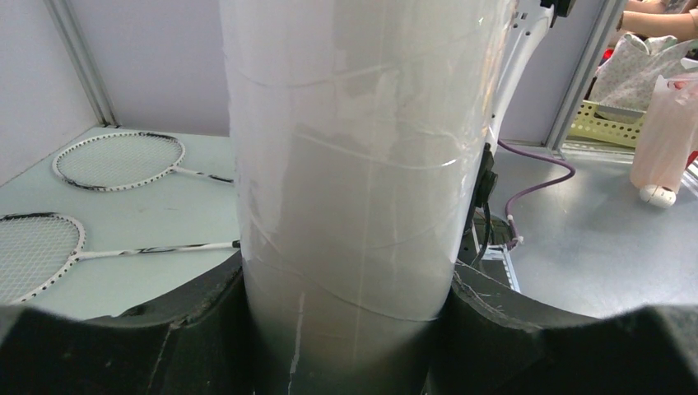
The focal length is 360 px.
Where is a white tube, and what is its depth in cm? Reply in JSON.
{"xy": [362, 76], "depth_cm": 5.6}
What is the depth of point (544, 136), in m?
0.783
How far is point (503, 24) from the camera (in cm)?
6.3
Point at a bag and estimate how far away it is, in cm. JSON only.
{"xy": [643, 61], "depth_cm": 77.1}
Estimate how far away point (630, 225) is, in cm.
57.3
